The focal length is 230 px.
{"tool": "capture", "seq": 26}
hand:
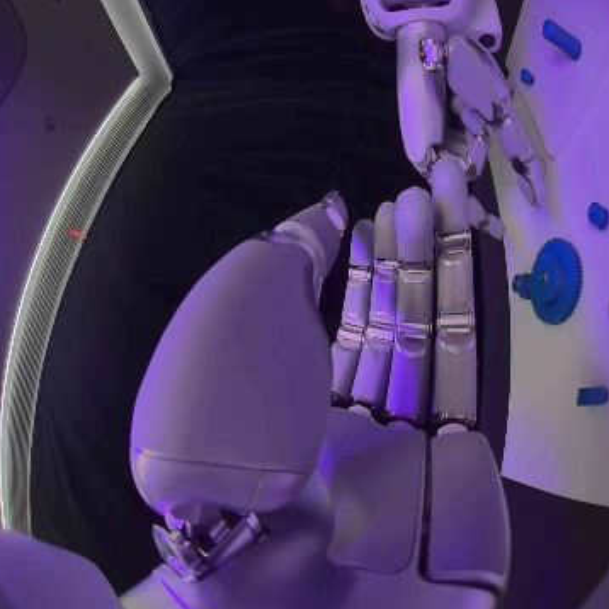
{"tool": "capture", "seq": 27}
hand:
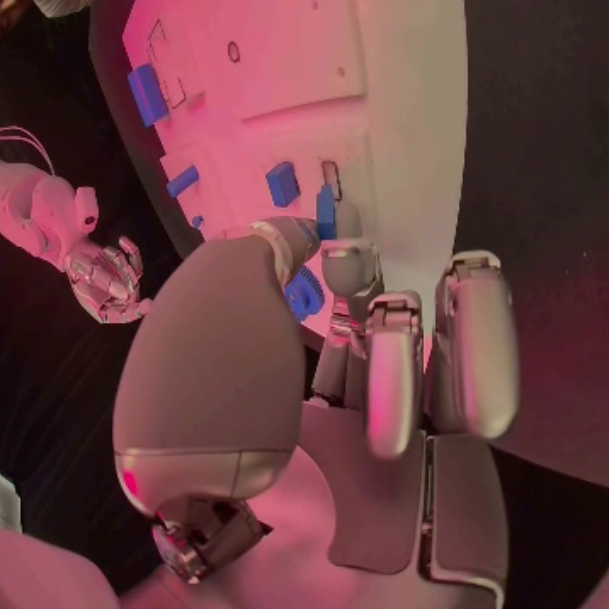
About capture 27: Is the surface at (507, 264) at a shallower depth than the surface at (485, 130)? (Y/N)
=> N
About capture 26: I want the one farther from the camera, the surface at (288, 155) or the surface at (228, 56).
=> surface at (228, 56)
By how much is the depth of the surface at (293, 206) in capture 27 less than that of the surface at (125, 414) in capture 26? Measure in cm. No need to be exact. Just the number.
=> 51
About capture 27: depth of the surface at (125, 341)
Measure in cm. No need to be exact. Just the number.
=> 93
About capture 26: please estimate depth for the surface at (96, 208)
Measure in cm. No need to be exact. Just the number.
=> 93
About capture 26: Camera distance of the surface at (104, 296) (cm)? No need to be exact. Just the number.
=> 82
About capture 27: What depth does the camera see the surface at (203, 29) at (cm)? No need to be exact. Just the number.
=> 13
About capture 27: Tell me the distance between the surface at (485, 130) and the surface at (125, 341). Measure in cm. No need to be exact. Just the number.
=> 130
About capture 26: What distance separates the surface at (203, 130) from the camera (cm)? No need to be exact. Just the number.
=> 96
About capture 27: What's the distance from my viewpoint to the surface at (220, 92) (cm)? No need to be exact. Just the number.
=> 16
